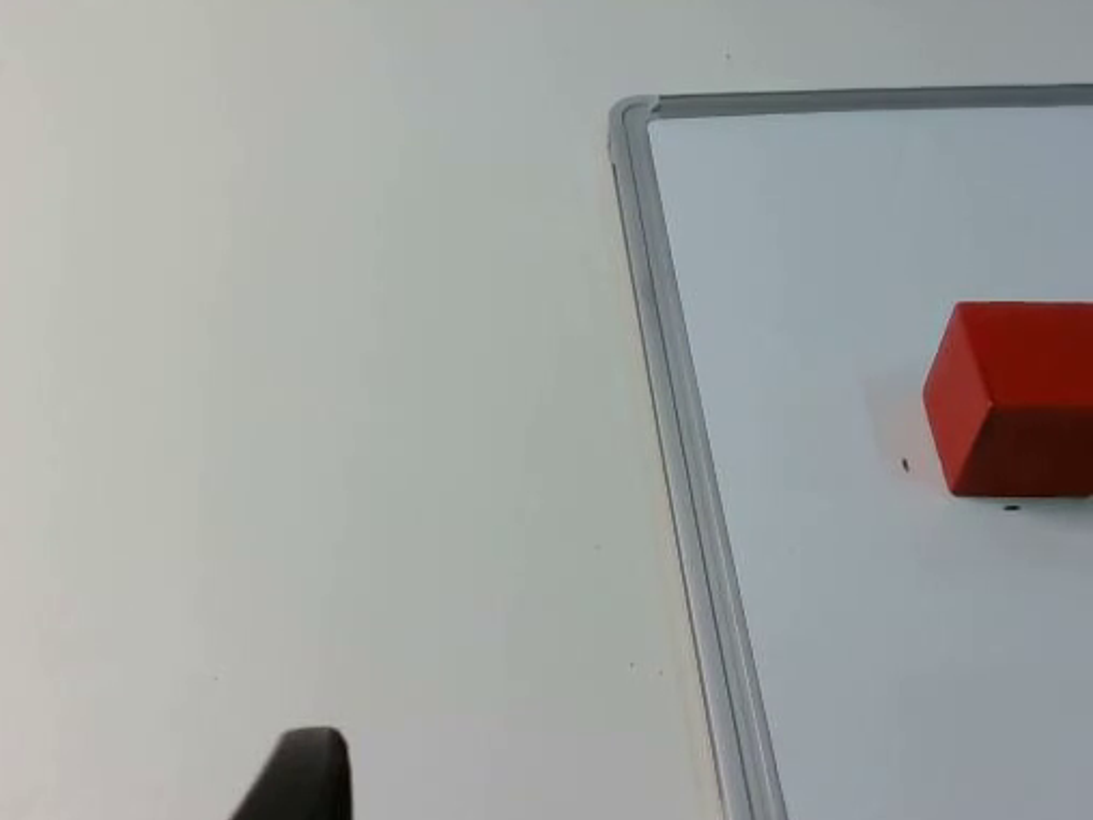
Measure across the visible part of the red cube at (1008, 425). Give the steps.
Actual span ≈ 6.8 cm
Endpoints: (1008, 304), (1008, 496)
Span in pixels = 496 - 304 = 192 px
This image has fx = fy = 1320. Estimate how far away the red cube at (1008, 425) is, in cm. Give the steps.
Distance from the camera = focal length · actual span / span in pixels = 1320 · 6.8 / 192 = 46.8 cm
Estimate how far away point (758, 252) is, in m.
0.572
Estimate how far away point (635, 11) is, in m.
0.712
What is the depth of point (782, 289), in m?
0.556
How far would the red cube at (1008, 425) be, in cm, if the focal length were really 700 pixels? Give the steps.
Distance from the camera = focal length · actual span / span in pixels = 700 · 6.8 / 192 = 24.8 cm
